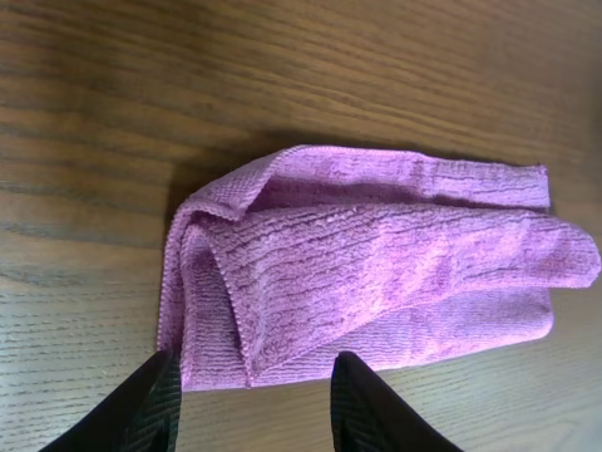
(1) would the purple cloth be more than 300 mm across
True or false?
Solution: false
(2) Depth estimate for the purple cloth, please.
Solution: It's 215 mm away.
